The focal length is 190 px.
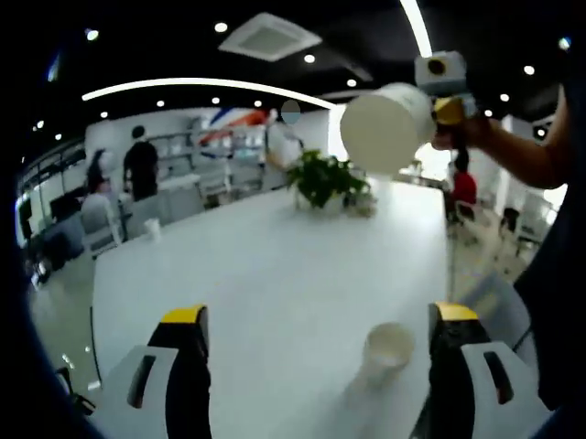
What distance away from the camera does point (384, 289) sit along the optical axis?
0.45 metres

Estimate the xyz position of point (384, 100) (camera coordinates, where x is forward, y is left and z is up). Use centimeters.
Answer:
(9.3, -4.2, 7.4)

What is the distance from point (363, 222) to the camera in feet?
2.82

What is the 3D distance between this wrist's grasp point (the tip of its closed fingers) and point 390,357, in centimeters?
16.1

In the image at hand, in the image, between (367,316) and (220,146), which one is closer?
(367,316)

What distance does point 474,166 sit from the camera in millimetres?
3543

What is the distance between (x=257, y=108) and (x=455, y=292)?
6465 mm

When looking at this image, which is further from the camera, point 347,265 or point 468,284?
point 468,284

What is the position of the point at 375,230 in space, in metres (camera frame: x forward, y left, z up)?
(0.787, -0.259, -0.021)

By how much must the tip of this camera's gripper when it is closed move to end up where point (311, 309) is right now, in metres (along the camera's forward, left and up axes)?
(0.275, 0.002, -0.135)

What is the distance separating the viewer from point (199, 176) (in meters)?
2.51

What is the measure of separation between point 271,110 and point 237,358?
672.6 centimetres

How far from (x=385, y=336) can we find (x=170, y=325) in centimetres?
24.6

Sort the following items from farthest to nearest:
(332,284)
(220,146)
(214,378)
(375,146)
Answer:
1. (220,146)
2. (332,284)
3. (214,378)
4. (375,146)

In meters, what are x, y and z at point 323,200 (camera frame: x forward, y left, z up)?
(0.875, -0.045, 0.109)

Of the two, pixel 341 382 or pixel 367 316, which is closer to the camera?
pixel 341 382

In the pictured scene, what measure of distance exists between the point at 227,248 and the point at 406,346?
0.62 m

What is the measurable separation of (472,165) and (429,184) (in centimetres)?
236.6

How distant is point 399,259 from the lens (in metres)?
0.58

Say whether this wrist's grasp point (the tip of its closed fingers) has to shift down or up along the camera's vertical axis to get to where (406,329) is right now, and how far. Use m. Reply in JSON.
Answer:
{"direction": "down", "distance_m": 0.096}

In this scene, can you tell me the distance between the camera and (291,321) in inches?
14.40

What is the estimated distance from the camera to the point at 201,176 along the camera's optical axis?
8.273 ft

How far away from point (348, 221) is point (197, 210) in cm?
85.1

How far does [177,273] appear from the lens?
0.48 meters

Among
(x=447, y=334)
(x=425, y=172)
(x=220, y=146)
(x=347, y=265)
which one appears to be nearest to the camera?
(x=447, y=334)

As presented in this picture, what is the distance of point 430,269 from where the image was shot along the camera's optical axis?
1.689ft

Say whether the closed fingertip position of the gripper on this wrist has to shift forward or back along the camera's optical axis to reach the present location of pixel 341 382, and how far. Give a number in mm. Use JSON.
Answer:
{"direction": "forward", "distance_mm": 112}
